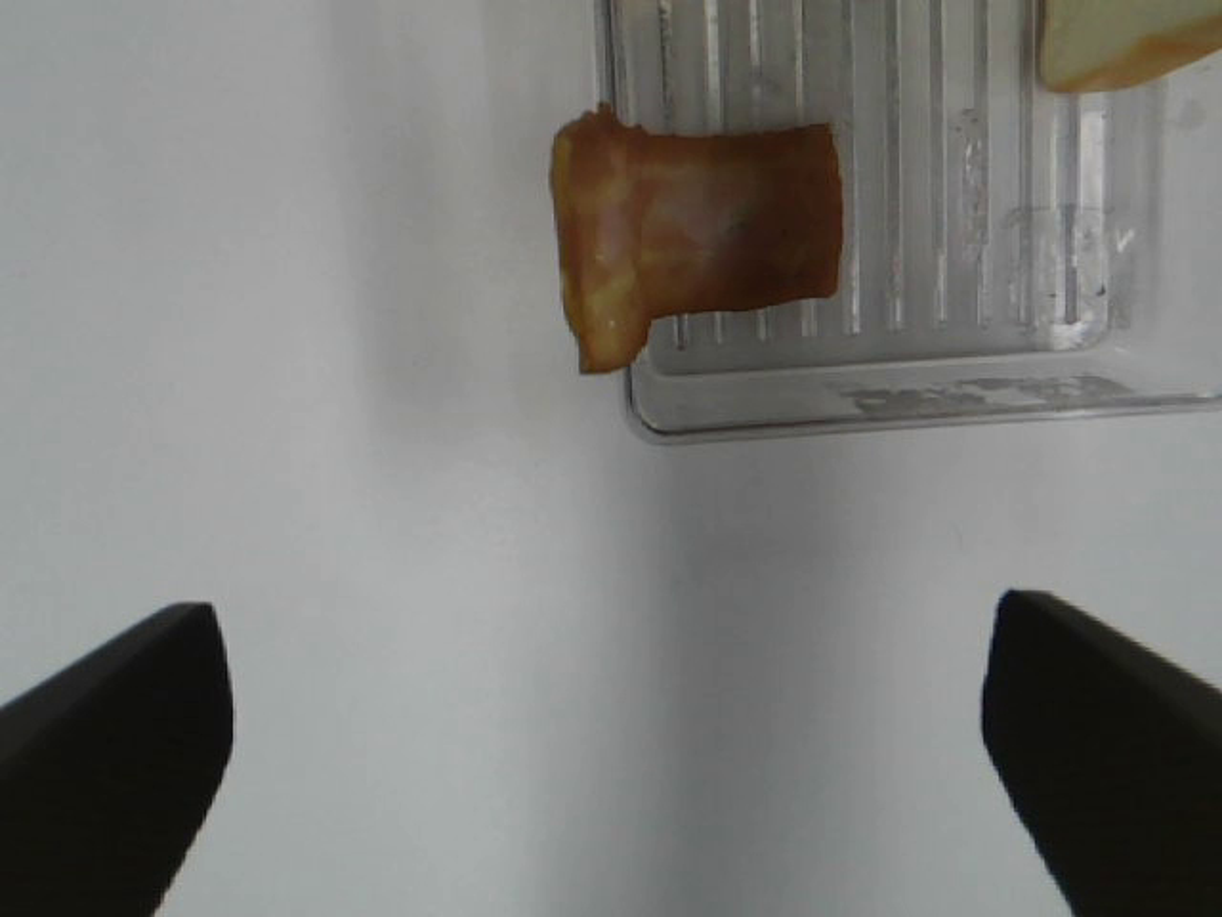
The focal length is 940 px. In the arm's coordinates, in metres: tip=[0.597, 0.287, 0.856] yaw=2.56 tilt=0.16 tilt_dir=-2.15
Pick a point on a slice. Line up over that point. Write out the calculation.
Slice: pixel (1100, 42)
Spot straight below the gripper: (598, 443)
Offset right in the image ≈ 0.106 m
Offset up in the image ≈ 0.096 m
Image right, in the arm's axes = (cos(yaw), sin(yaw)) = (cos(2.56), sin(2.56)) = (-0.836, 0.549)
Image up, in the arm's axes = (-sin(yaw), cos(yaw)) = (-0.549, -0.836)
Move = offset right × image right + offset up × image up = 0.106 × (-0.836, 0.549) + 0.096 × (-0.549, -0.836) = (-0.141, -0.022) m
Goal = tip + move = (0.597, 0.287) + (-0.141, -0.022) = (0.456, 0.265) m
Distance to move = √((-0.141)² + (-0.022)²) = 0.143 m
Already lined up (within 0.02 m)? 0.143 ≥ 0.02, so no
